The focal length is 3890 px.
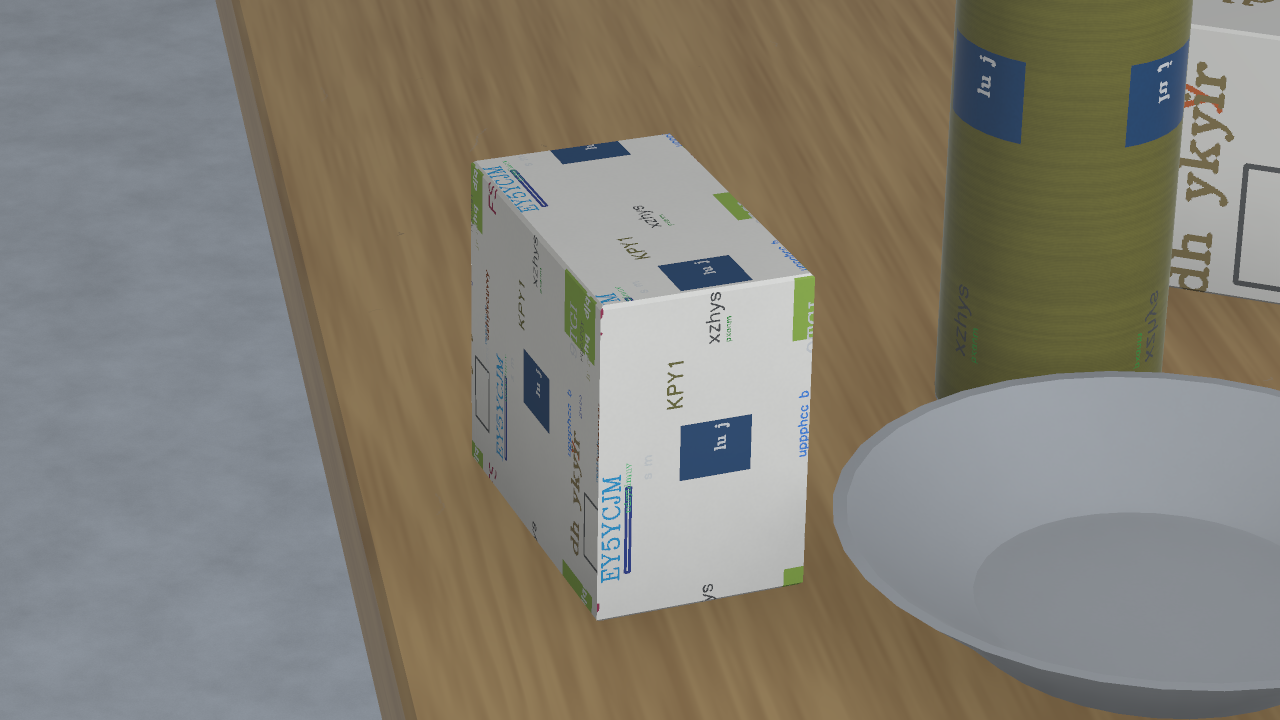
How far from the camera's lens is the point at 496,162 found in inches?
34.08

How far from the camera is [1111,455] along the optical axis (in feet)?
2.890

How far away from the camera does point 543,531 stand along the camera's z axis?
85.8cm

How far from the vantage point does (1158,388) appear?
888 mm

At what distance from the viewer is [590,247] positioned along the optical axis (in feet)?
2.710

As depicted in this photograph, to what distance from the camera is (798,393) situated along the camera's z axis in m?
0.827

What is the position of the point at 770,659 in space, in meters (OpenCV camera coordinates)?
(0.028, 0.063, 0.821)

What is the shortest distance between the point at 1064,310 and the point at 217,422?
5.693 feet

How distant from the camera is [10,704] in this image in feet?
7.404

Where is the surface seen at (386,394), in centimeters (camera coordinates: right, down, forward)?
(-6.0, 0.8, 92.8)

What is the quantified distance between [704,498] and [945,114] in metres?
0.286

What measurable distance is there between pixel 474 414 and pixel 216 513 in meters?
1.592

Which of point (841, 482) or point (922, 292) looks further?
point (922, 292)

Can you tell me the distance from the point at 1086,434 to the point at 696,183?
0.354ft

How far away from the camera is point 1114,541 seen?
861 mm

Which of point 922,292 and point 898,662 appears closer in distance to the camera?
point 898,662

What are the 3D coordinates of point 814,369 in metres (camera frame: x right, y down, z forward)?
(0.042, 0.002, 0.944)

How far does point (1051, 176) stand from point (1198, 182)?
11.3 cm

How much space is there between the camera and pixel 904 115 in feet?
3.567

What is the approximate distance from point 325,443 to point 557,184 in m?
0.122
